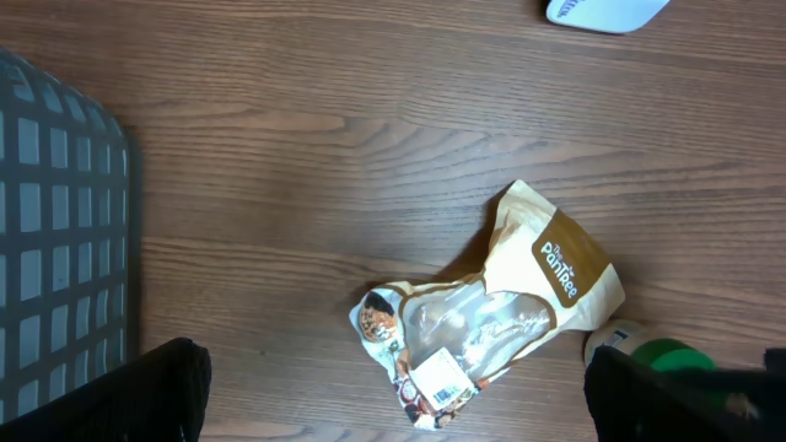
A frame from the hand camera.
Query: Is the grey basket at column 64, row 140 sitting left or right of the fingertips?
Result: Left
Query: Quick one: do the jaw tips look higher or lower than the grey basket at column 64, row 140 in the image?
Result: Lower
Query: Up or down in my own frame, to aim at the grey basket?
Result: Up
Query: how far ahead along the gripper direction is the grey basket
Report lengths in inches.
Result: ~6.3 inches
